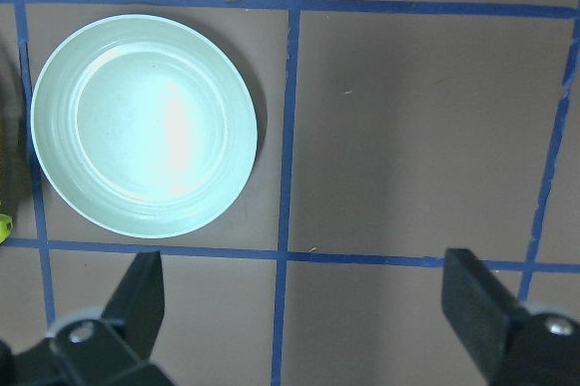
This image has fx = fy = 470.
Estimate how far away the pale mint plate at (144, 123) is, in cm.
40.3
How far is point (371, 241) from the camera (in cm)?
44.7
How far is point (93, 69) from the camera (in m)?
0.402
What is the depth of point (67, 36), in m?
0.407
